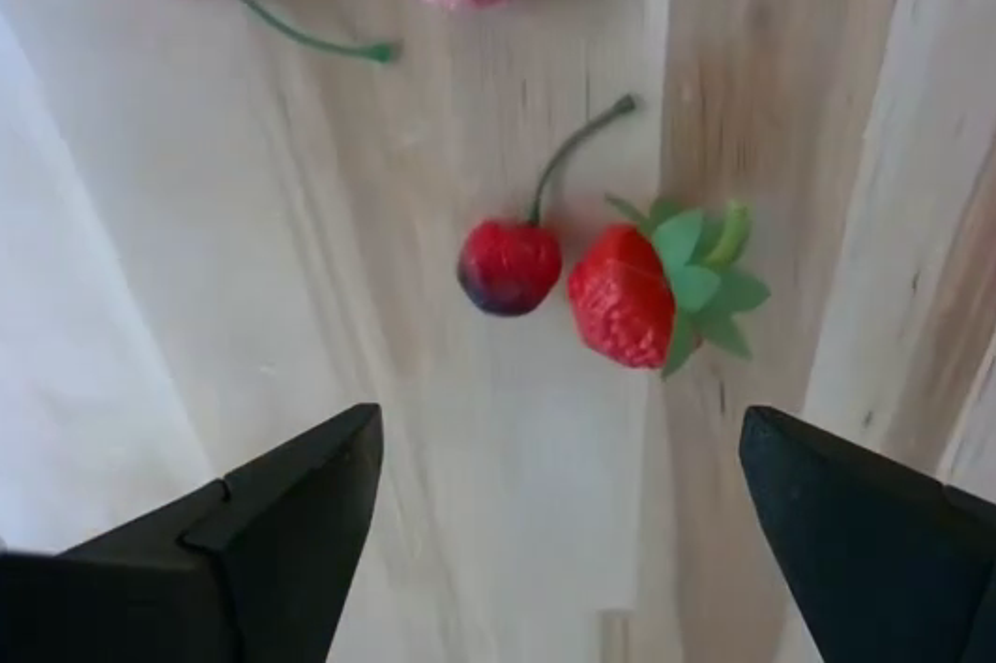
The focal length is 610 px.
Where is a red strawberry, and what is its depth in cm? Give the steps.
Location: (629, 296)
Edges: (601, 232), (642, 370)
Size in the image = √((642 - 601)² + (370 - 232)²) = 144 px
Physical size ≈ 3.2 cm
Distance = focal length × physical size / size in the image = 610 × 3.2 / 144 = 13.6 cm
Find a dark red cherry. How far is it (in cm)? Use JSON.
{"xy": [512, 266], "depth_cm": 13.5}
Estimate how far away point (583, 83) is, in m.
0.129
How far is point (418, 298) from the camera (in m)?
0.158
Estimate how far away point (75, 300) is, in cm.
16.2
